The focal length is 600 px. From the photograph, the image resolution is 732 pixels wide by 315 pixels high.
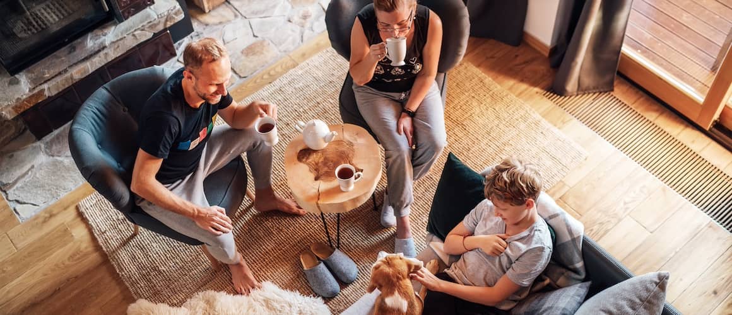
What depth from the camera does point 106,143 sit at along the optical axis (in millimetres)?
2078

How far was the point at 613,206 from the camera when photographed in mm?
2639

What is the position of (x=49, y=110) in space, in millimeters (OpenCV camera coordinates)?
(-1545, -229, 2943)

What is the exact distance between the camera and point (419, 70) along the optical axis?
2348mm

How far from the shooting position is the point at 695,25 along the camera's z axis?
280 centimetres

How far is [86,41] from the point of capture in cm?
292

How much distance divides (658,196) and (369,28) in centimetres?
149

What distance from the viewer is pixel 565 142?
9.39ft

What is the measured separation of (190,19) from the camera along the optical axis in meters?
3.35

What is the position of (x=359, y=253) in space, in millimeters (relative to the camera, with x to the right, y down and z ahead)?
(-28, 402, 2520)

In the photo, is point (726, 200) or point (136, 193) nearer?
point (136, 193)

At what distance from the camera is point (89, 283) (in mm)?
2521

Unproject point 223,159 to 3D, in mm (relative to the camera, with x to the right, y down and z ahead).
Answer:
(-537, 6, 2277)

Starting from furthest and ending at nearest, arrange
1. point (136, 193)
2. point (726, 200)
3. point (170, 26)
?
point (170, 26), point (726, 200), point (136, 193)

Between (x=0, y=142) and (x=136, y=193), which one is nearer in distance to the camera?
(x=136, y=193)

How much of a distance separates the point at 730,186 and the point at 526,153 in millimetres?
887

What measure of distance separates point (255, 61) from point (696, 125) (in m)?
2.25

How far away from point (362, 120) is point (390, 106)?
14 cm

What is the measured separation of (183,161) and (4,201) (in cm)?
124

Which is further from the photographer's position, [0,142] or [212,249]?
[0,142]

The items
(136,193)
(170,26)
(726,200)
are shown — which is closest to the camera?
(136,193)

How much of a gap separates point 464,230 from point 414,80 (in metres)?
0.73

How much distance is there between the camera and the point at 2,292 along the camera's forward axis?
249 centimetres
